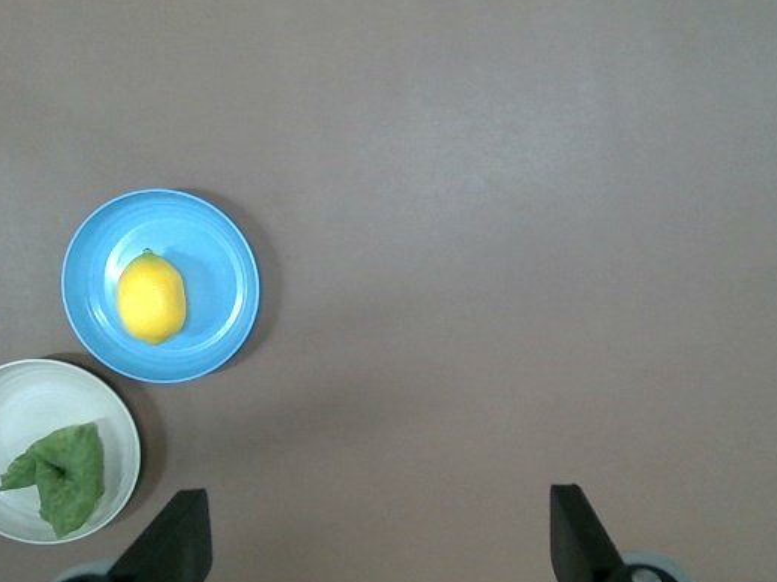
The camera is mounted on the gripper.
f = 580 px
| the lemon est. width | 74 millimetres |
